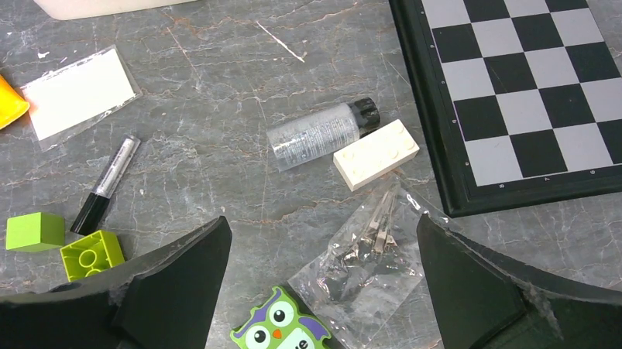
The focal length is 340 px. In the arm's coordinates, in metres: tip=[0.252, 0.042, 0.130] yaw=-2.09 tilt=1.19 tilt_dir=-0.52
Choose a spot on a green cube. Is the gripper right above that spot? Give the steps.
Green cube: at (35, 230)
Where the gripper would land: (326, 254)
Error right in the image ≈ -0.219 m
Error up in the image ≈ 0.015 m
Image right, in the arm's axes = (cos(yaw), sin(yaw)) = (cos(-2.09), sin(-2.09)) = (-0.496, -0.868)
Image up, in the arm's axes = (-sin(yaw), cos(yaw)) = (0.868, -0.496)
Move = error right × image right + error up × image up = -0.219 × (-0.496, -0.868) + 0.015 × (0.868, -0.496) = (0.122, 0.183) m
New position = tip + move = (0.252, 0.042) + (0.122, 0.183) = (0.374, 0.225) m
Length of the move = √(0.122² + 0.183²) = 0.220 m
Lined up (within 0.02 m)? 0.220 ≥ 0.02, so no
